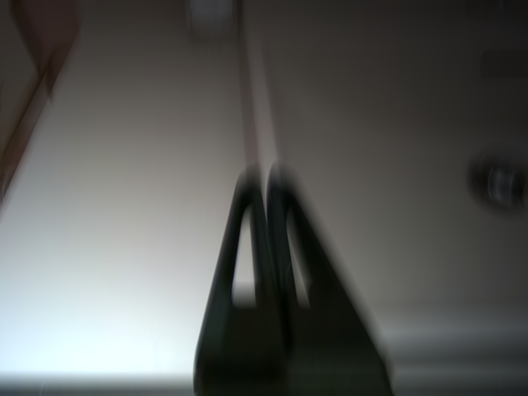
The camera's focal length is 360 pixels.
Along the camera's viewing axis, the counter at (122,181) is 0.319 meters out.
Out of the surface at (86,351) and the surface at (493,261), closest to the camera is the surface at (86,351).
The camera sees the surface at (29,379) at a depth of 0.208 meters.
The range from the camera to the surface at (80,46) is 0.457 meters.
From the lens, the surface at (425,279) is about 0.356 meters away.
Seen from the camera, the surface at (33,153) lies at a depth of 0.326 meters.
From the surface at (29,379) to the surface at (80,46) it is 0.418 meters.
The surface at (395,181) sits 0.437 meters from the camera.
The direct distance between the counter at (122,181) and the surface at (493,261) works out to 0.381 meters.
